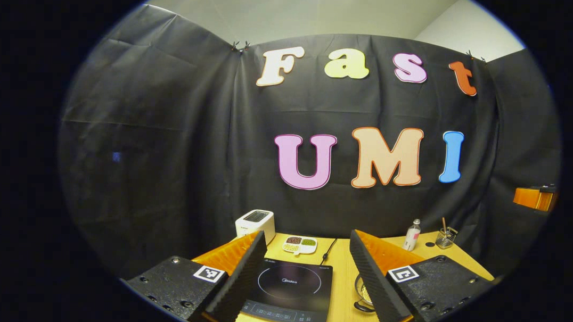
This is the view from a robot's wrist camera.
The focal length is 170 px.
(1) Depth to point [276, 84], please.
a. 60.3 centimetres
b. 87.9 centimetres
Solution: b
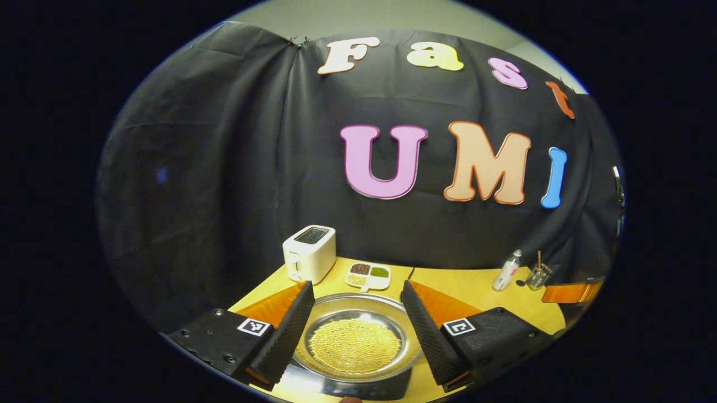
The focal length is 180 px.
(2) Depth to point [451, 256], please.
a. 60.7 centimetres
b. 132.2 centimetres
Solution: a
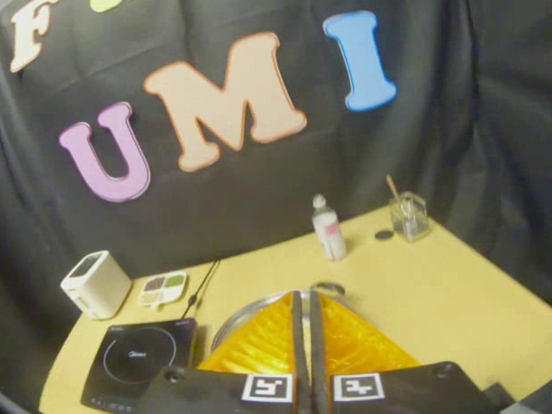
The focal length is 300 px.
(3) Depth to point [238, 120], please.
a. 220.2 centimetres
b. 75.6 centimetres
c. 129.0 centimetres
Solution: b
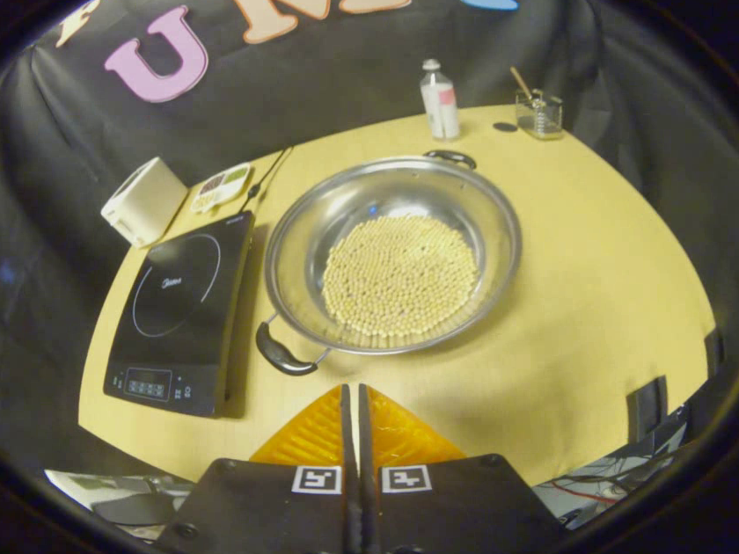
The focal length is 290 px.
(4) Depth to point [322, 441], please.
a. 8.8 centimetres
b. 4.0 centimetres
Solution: a
